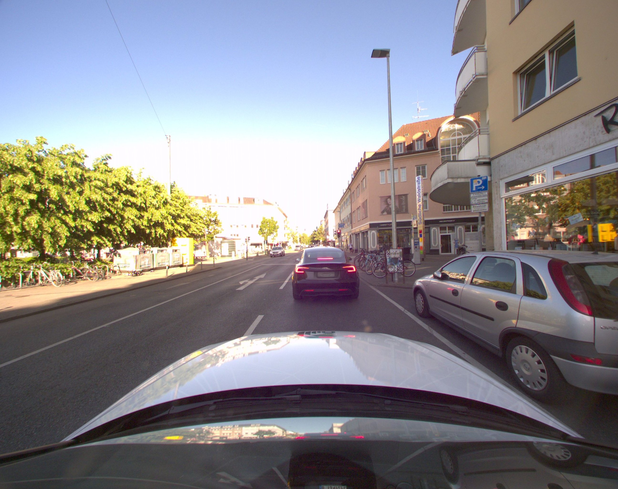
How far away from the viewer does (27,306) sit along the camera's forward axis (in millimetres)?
6852

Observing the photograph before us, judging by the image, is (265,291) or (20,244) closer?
(265,291)

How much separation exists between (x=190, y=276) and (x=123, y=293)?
485 centimetres

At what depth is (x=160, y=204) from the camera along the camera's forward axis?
704 inches

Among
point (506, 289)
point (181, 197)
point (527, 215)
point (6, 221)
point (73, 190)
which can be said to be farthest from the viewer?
point (181, 197)

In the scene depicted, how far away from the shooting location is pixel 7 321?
5.72 m

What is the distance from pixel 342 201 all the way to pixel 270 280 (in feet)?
140

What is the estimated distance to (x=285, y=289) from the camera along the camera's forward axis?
7957mm

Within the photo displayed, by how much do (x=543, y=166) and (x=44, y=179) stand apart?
836 inches

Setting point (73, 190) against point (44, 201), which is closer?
point (44, 201)

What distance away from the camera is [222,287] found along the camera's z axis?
8721 mm

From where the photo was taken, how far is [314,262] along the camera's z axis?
232 inches

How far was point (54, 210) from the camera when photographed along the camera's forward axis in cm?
1127

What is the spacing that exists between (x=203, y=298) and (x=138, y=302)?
6.27 feet

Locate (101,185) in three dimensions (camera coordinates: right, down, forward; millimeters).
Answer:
(-11437, -3071, 12511)

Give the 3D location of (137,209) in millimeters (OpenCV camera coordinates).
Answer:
(-11941, -2254, 15672)

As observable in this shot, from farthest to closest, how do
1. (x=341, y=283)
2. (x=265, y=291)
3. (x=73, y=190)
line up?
(x=73, y=190)
(x=265, y=291)
(x=341, y=283)

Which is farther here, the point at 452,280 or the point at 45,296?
the point at 45,296

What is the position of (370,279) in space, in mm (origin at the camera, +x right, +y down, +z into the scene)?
(2381, 1487, 9549)

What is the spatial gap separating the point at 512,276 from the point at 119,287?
13.3 metres

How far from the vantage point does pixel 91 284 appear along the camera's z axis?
1098 cm

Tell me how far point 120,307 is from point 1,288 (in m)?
8.09

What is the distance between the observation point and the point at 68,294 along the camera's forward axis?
8.76 metres
